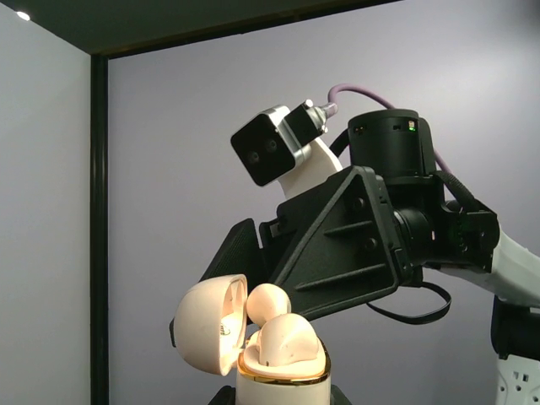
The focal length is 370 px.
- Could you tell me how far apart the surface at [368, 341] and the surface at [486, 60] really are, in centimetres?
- Around 57.0 cm, point to point.
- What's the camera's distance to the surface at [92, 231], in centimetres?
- The camera is 87.9 cm from the surface at [92, 231].
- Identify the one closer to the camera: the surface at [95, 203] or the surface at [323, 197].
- The surface at [323, 197], I think.
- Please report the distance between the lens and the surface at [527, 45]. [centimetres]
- I'd estimate 64.0 cm.
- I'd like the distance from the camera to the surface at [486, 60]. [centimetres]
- It's 66.1 cm away.
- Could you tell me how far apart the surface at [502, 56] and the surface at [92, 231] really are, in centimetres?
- I'd say 93.7 cm.
